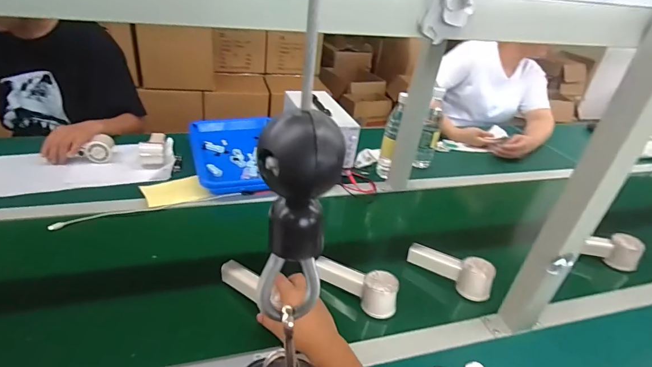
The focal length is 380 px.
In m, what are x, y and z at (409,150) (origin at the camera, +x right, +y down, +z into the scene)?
(0.203, -0.080, 0.940)

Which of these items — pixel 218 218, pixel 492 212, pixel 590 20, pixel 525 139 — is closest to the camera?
pixel 590 20

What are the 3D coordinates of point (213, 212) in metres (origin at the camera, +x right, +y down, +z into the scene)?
(-0.223, 0.057, 0.739)

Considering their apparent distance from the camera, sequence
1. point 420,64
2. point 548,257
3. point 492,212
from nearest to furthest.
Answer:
1. point 548,257
2. point 420,64
3. point 492,212

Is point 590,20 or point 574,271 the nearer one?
point 590,20

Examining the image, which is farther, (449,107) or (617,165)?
(449,107)

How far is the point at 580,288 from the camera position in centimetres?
84.4

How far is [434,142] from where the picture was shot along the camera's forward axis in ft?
3.46

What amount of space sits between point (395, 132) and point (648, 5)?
55.8cm

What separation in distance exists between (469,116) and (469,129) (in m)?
0.20

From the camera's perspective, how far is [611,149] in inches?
18.55

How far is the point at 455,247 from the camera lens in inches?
53.36

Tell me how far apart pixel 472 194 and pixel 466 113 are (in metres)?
0.31

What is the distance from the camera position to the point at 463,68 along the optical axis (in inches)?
52.35

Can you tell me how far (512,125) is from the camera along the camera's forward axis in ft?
4.75

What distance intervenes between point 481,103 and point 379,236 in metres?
0.63

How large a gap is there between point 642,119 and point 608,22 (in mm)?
114

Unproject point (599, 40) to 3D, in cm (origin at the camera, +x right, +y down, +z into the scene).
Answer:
(31.0, -16.2, 45.3)

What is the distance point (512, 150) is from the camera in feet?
3.86

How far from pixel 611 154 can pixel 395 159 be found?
1.671ft

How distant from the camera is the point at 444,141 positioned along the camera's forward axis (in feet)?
4.05

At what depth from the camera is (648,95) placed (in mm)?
436

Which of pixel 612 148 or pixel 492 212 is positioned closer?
pixel 612 148
